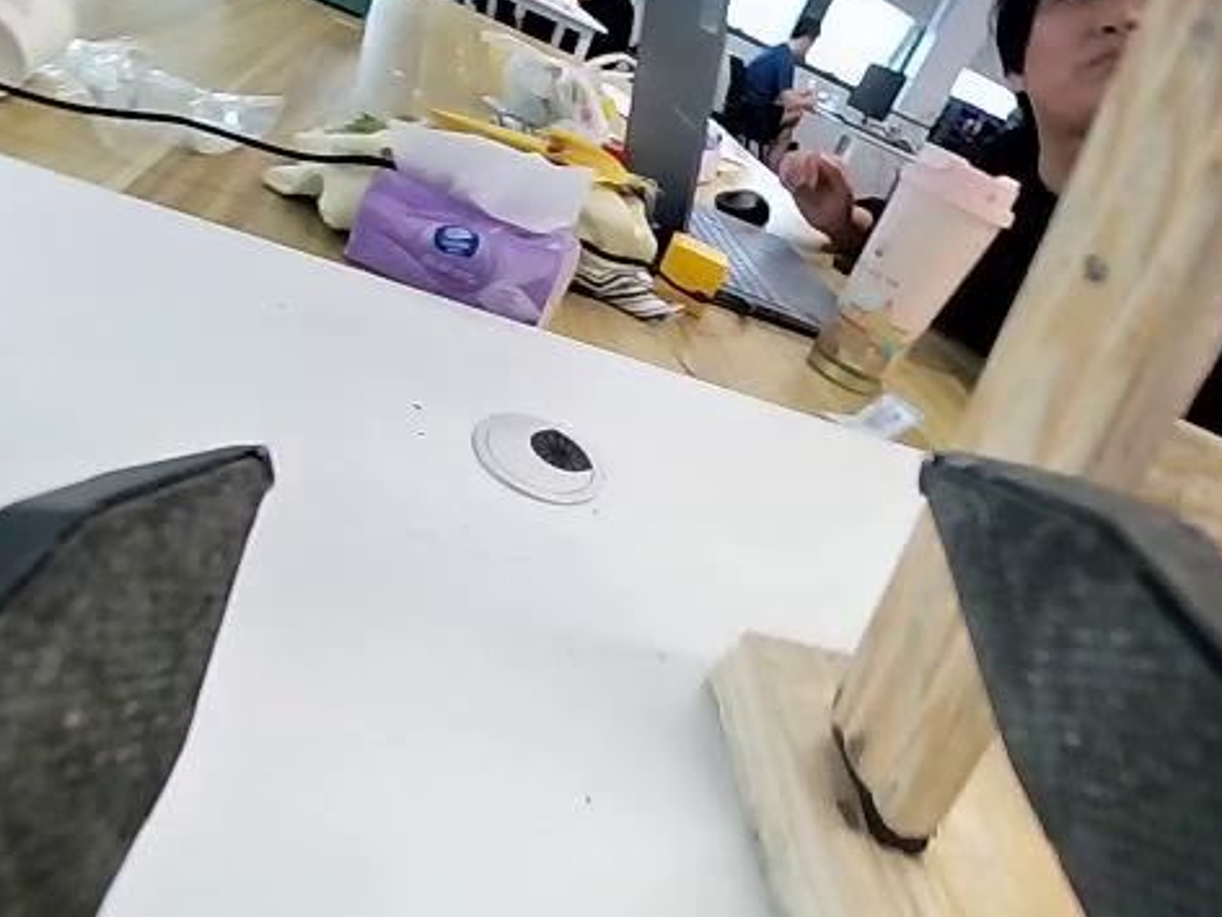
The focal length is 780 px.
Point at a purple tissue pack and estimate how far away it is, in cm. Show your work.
Pixel: (415, 234)
Edge pixels: (362, 214), (568, 283)
Size in pixels = √((568 − 362)² + (283 − 214)²) = 217 px
Physical size ≈ 11.9 cm
Distance from the camera = focal length × physical size ÷ size in pixels = 780 × 11.9 ÷ 217 = 42.8 cm
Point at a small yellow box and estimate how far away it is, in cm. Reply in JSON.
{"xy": [692, 273], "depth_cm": 59.3}
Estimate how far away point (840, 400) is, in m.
0.572
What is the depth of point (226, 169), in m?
0.454
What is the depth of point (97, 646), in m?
0.064
